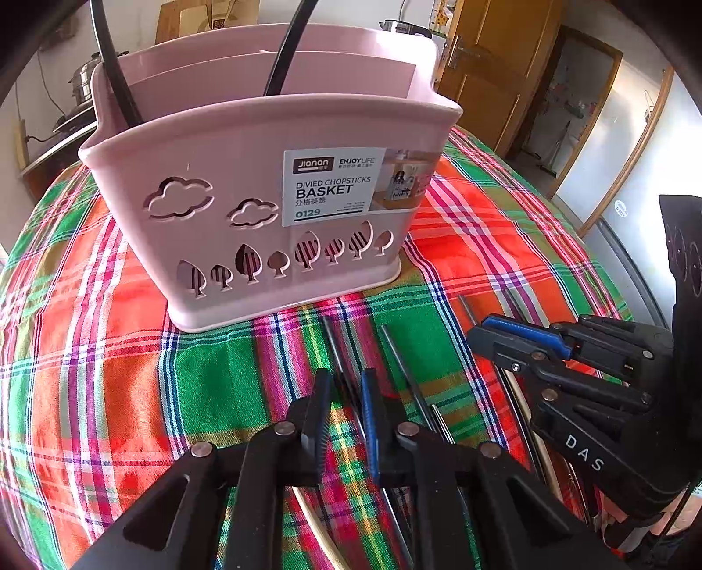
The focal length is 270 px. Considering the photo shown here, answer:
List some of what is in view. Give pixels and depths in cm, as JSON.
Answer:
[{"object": "pink basket", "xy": [263, 197], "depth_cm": 8.8}, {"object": "dark chopstick", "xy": [335, 351], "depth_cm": 13.5}]

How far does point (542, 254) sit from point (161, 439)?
0.322 m

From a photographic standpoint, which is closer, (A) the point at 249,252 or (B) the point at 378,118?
(B) the point at 378,118

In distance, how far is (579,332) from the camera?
110mm

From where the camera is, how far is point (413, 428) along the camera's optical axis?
78 millimetres

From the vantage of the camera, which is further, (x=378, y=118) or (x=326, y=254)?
(x=326, y=254)

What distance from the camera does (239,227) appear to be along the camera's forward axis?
95 mm

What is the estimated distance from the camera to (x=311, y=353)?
132 mm

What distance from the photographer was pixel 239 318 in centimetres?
13.6

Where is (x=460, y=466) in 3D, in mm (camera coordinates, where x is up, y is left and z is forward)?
(-47, -33, 64)

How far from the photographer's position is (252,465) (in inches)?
2.38

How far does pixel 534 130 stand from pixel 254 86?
11.672 ft

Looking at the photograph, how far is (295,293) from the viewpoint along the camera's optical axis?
143mm

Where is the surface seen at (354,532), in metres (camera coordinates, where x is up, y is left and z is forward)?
(-0.101, -0.003, 0.089)

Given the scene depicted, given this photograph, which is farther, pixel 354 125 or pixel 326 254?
pixel 326 254

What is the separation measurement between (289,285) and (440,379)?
0.310ft

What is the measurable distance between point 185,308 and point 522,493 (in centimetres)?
15.7

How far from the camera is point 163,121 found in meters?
0.048
